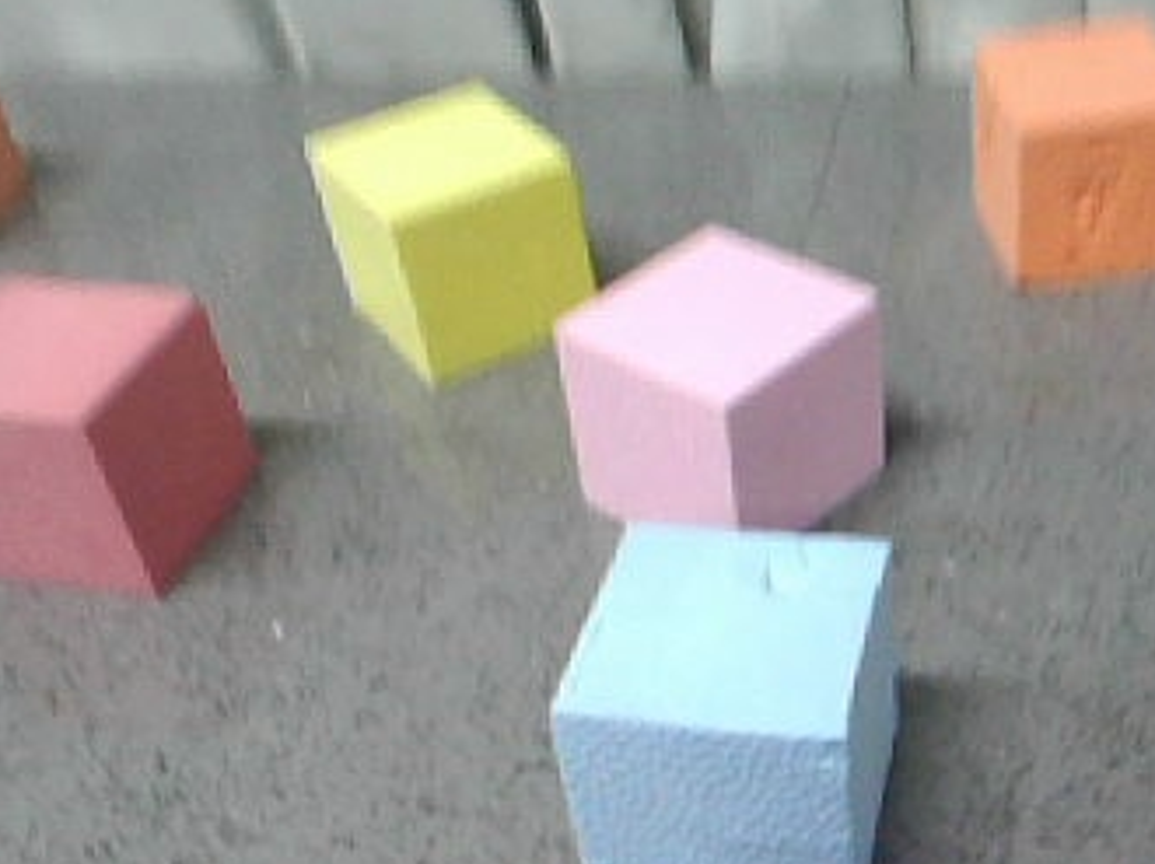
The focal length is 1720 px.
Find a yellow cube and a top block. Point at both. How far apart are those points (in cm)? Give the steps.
Yellow cube: at (453, 197), depth ≈ 50.1 cm
Top block: at (1090, 106), depth ≈ 52.1 cm
Difference in the image plane ≈ 19.1 cm
Depth difference = 52.1 - 50.1 = 2.0 cm
Straight-line distance = sqrt(difference in the image plane^2 + depth difference^2) = sqrt(19.1^2 + 2.0^2) = 19.2 cm
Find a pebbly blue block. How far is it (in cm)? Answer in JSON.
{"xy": [722, 718], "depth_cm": 33.6}
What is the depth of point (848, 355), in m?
0.45
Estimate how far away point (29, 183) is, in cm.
65.0
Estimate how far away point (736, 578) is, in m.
0.37
